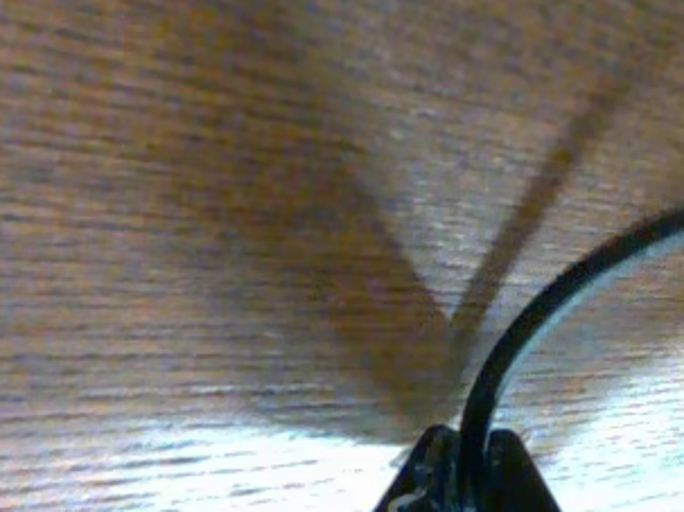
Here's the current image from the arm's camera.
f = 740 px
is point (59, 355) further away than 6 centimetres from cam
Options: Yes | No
Yes
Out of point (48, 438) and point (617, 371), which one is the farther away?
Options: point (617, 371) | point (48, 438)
point (617, 371)
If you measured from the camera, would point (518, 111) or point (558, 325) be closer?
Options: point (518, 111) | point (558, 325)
point (518, 111)
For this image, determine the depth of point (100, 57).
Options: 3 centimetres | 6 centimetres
6 centimetres
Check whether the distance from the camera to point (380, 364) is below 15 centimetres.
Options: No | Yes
Yes
